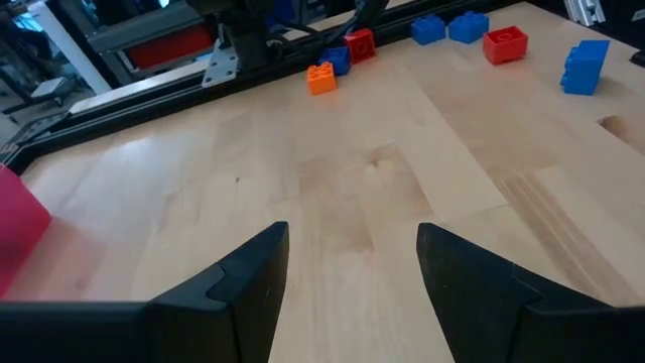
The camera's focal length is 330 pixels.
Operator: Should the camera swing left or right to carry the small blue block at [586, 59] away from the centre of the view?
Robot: left
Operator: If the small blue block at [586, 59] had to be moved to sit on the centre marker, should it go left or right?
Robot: left
